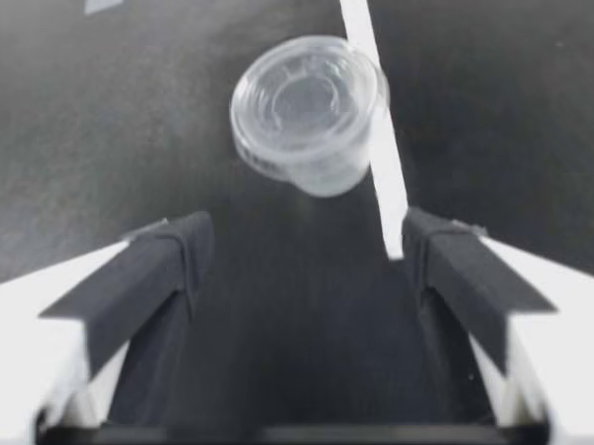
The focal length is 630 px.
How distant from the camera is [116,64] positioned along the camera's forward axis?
257 millimetres

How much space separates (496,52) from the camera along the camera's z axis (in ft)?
0.69

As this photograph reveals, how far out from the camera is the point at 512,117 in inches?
7.72

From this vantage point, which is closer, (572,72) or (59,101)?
(572,72)

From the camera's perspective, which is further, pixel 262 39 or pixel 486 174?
pixel 262 39

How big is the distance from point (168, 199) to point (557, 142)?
12.6 cm

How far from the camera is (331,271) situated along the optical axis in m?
0.19

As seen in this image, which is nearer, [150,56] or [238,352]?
[238,352]

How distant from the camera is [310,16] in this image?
24.0 cm

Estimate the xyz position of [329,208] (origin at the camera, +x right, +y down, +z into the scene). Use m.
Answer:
(0.010, -0.004, 0.197)

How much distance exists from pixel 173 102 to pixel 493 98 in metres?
0.12

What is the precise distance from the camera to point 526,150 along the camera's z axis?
189 mm

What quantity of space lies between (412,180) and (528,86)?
0.05 meters

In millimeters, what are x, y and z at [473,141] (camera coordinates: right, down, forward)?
(54, -25, 196)

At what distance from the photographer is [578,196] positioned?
6.98 inches

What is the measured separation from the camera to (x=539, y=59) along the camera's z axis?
0.20m
